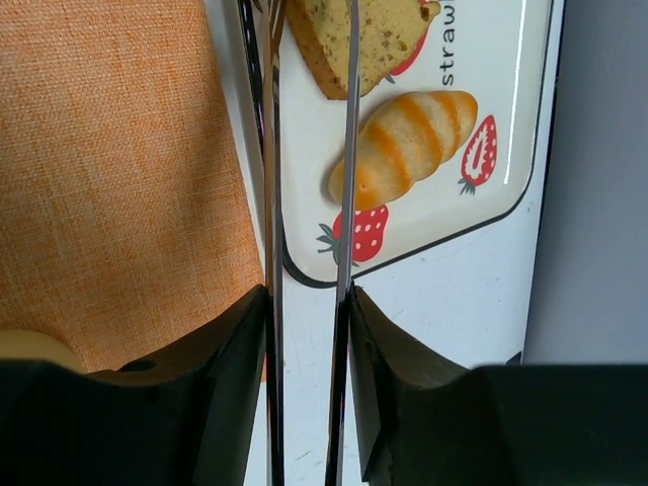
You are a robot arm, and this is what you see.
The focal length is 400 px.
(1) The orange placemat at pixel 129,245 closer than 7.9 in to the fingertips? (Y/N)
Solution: Y
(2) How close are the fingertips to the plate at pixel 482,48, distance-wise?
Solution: 26.8 cm
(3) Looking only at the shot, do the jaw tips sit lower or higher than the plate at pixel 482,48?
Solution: lower
